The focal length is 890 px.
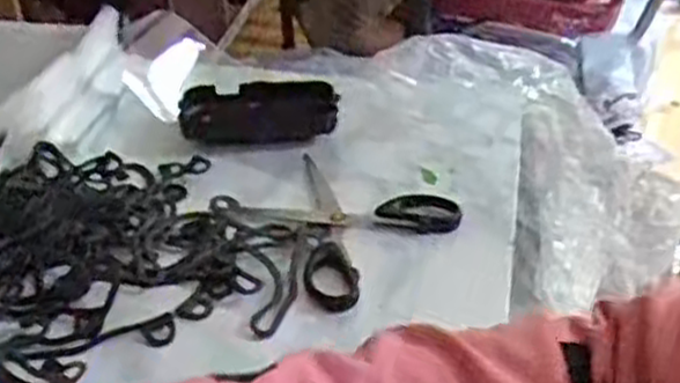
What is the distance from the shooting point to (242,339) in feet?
1.56

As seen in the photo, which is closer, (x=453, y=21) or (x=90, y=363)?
(x=90, y=363)

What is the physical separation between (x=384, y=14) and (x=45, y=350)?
1283 millimetres

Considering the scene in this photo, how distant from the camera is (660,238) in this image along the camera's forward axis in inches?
48.24

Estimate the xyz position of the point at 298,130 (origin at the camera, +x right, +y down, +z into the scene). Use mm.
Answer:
(-29, -44, 632)

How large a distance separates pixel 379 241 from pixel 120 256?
0.15m

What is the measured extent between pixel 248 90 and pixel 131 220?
15.2 centimetres

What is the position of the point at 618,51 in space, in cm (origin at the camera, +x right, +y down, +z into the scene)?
(50.2, -25.3, 158.8)

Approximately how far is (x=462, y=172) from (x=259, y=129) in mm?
149

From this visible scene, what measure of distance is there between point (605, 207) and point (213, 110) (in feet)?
1.30

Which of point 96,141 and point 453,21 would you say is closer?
point 96,141

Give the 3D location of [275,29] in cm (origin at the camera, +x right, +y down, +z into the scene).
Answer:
(-16.9, -42.8, 235.6)

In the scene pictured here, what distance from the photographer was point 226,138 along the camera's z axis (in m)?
0.63

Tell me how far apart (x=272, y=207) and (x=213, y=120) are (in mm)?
109

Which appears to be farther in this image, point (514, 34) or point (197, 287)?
point (514, 34)

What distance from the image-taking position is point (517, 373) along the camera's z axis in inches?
11.23

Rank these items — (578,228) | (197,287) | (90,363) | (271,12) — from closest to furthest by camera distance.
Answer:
(90,363) → (197,287) → (578,228) → (271,12)

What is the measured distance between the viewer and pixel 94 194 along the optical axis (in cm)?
54.7

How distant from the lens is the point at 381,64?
723 mm

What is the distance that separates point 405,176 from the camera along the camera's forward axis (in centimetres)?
58.9

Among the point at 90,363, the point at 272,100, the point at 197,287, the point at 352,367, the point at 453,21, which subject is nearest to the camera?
the point at 352,367

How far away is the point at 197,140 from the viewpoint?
62.4cm

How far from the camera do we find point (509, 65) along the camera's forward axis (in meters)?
0.80
